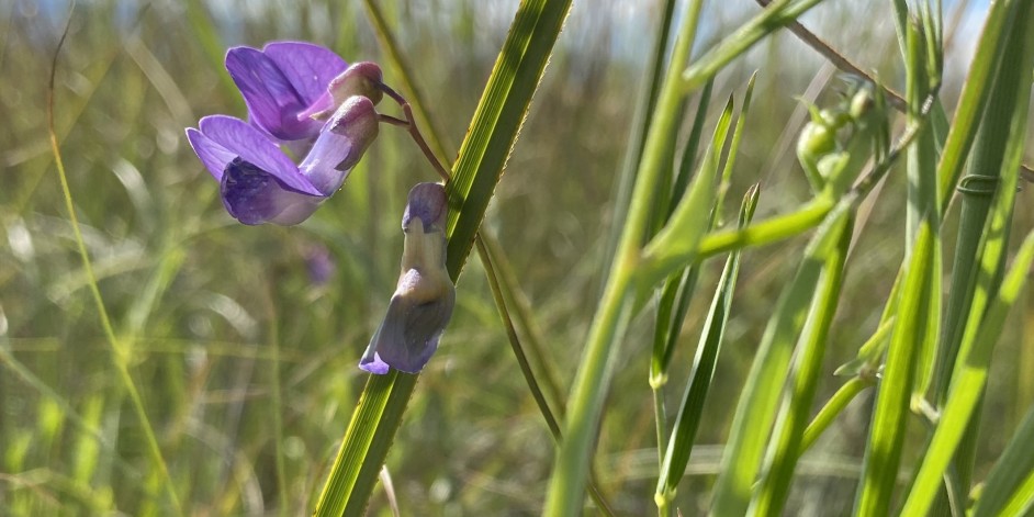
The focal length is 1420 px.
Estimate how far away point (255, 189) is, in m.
0.136
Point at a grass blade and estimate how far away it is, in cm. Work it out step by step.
Pixel: (700, 372)
Edge pixels: (661, 510), (756, 188)
Span in the image = sqrt((756 - 661)**2 + (510 - 188)**2) = 336 px
Real span ~ 3.2 cm
Distance = focal length * real span / span in the image = 1420 * 3.2 / 336 = 13.5 cm
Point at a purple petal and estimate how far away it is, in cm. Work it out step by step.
Pixel: (255, 150)
Edge pixels: (204, 117), (322, 195)
Span in the image = sqrt((322 - 204)**2 + (195 - 117)**2) = 141 px
Real span ~ 1.3 cm
Distance = focal length * real span / span in the image = 1420 * 1.3 / 141 = 13.1 cm
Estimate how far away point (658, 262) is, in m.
0.095
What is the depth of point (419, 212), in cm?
13.2
